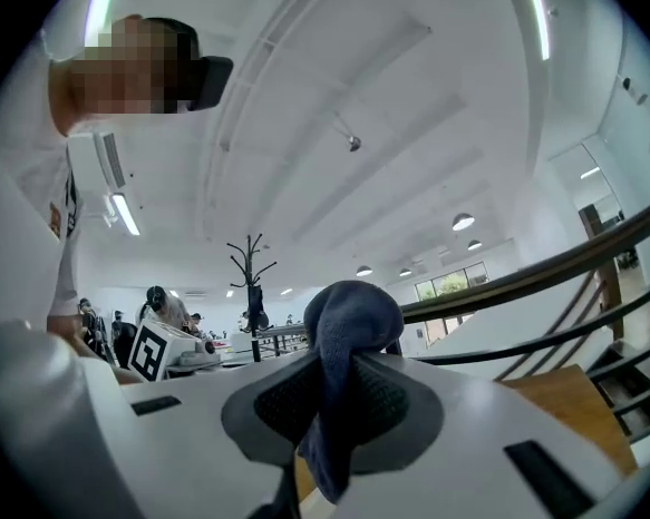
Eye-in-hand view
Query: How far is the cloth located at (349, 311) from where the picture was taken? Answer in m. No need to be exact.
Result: 0.1 metres
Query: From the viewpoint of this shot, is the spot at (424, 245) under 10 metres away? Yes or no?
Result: yes
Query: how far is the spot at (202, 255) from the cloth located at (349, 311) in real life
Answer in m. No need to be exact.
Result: 6.2 metres
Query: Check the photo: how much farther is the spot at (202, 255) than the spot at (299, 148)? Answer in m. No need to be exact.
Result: 2.0 metres
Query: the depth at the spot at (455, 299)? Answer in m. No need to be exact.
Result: 0.5 metres
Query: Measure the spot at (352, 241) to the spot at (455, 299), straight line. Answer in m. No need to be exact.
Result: 5.5 metres
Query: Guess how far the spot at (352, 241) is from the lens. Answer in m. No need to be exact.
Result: 5.9 metres
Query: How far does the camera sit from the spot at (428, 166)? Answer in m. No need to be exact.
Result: 3.5 metres
